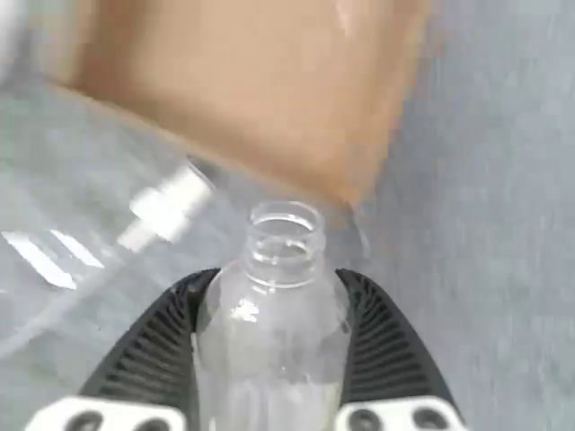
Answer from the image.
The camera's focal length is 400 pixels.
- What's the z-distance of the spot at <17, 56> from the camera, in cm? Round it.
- 21 centimetres
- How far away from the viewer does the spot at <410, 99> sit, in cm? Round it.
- 26 centimetres
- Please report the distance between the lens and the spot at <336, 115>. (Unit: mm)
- 251 millimetres
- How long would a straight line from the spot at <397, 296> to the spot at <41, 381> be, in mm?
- 214 millimetres
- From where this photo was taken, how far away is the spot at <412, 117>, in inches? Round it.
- 10 inches
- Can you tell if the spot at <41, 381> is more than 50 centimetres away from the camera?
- No
